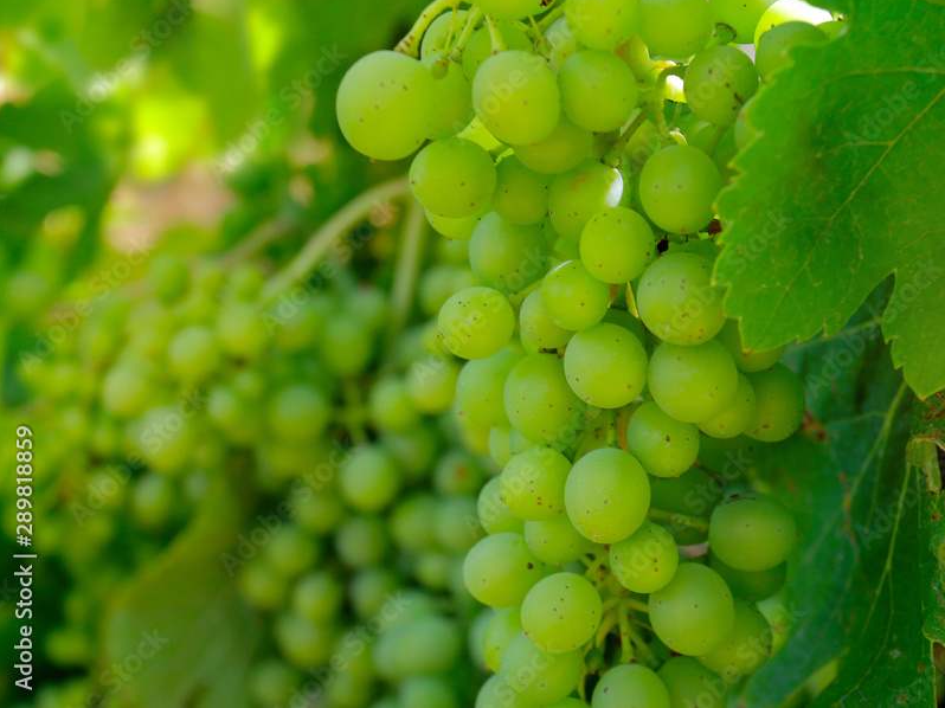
Q: distance from camera to the grape stem located at (334, 233)? (in mm) Number only.
A: 271
Q: Can you estimate how wide the grape stem located at (334, 233) actually is? (in mm) Number only.
A: 5
